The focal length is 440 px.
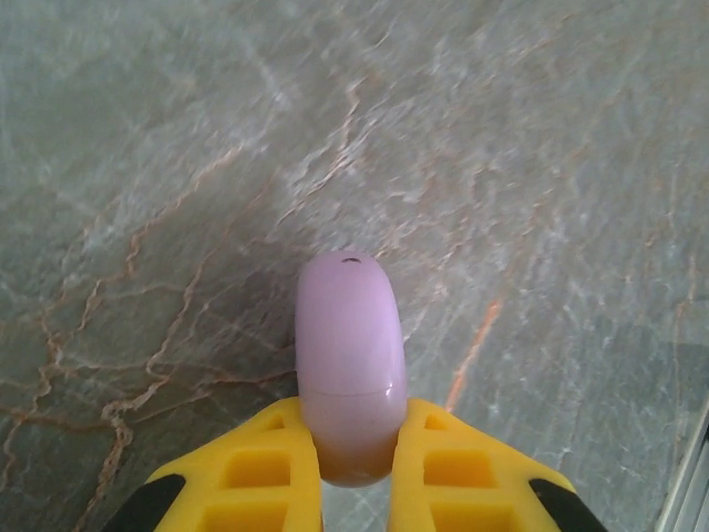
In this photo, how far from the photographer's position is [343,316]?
0.248 ft

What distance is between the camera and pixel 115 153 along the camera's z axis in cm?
9.3

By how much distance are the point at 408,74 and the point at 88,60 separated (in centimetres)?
9.6

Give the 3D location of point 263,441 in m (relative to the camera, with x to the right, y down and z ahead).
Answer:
(-0.014, 0.028, 0.070)

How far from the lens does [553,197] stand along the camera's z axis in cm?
19.9

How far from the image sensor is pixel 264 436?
0.071m

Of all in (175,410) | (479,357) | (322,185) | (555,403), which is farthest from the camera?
(555,403)

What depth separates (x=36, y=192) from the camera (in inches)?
3.33

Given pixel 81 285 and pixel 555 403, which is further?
pixel 555 403

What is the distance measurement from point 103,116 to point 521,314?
16.1 centimetres

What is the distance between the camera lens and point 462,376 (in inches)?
6.19

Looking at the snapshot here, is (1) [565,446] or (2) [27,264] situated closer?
(2) [27,264]

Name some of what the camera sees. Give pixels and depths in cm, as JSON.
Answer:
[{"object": "case", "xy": [346, 333], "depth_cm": 7.4}]

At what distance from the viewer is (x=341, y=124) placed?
129 millimetres

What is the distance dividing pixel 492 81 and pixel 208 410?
159 millimetres

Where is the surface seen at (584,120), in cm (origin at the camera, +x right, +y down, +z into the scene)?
(12.0, -7.5, 22.0)

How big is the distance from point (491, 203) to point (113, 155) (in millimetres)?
132

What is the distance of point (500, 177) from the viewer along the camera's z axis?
175 millimetres
